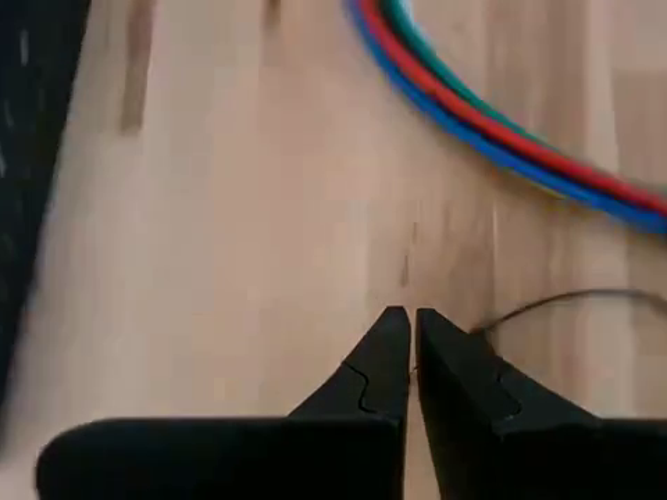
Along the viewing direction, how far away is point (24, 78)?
The range from the camera to point (24, 78) is 0.175 m.
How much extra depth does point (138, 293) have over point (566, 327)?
Point (138, 293) is more remote from the camera than point (566, 327) by 0.030 m.
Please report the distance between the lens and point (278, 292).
The estimated depth of point (278, 292) from the camera is 0.161 m.
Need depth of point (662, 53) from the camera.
Measured from the camera, point (662, 53) is 0.154 m away.
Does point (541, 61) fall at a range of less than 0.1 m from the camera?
no
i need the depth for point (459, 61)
By my estimate, point (459, 61) is 0.167 m from the camera.
